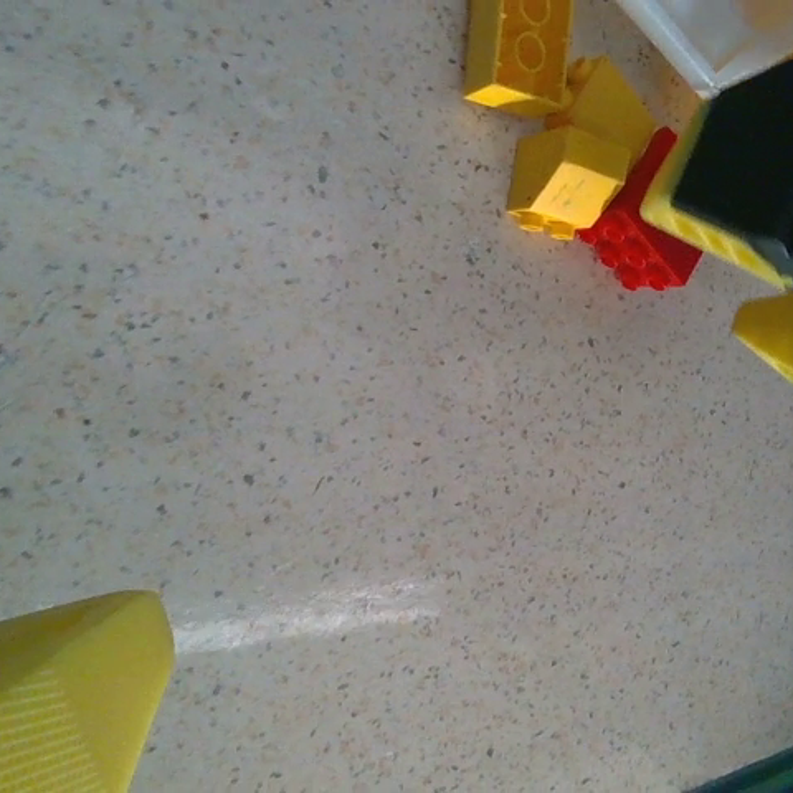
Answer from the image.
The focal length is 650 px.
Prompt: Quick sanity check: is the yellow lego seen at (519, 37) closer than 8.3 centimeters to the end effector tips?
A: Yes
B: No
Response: B: No

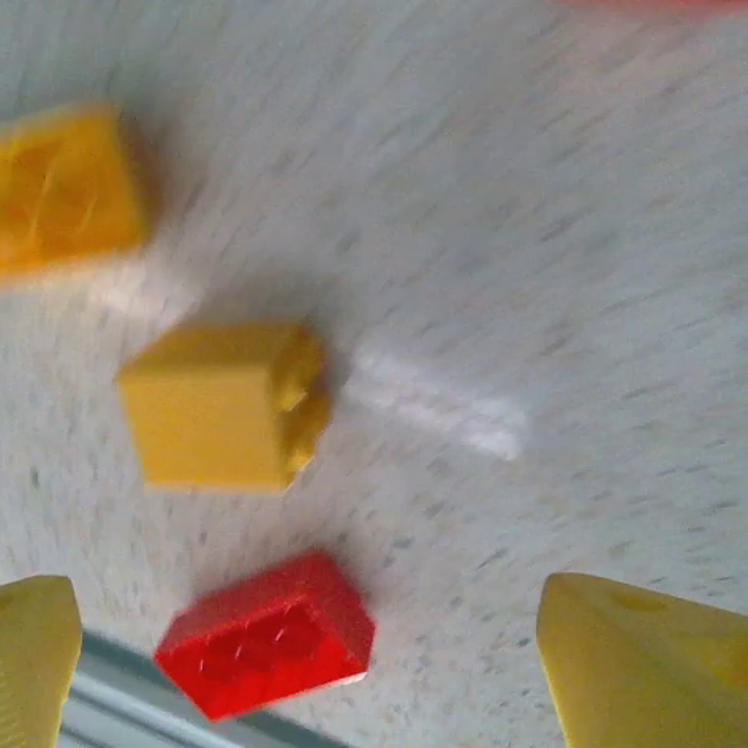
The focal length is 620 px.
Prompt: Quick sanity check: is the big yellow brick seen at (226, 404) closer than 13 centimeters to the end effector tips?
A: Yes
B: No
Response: A: Yes

